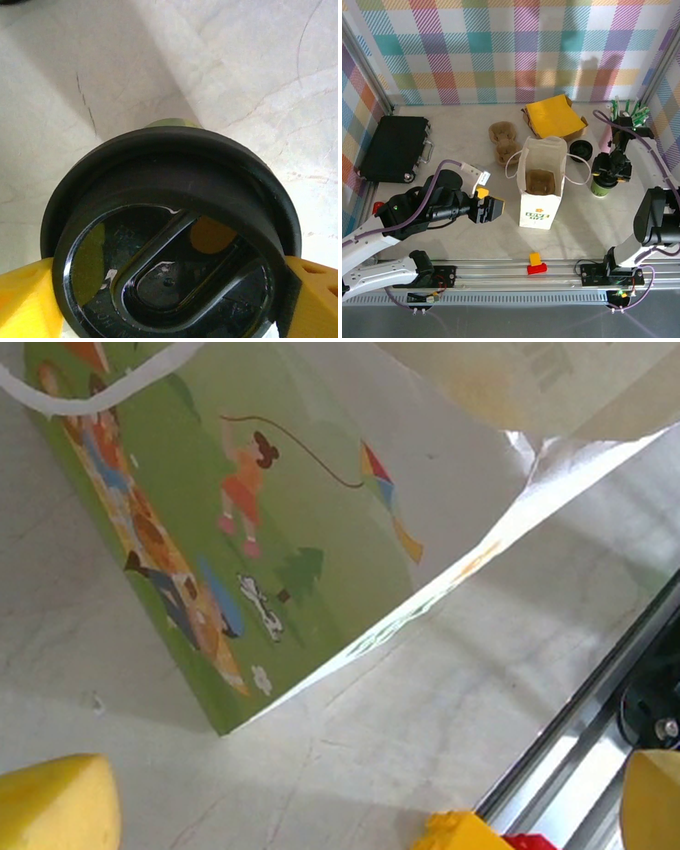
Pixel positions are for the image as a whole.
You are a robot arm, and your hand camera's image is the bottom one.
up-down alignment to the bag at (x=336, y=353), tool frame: 36 mm up
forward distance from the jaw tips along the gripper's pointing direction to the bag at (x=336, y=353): 88 mm
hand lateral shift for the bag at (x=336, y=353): 6 mm left
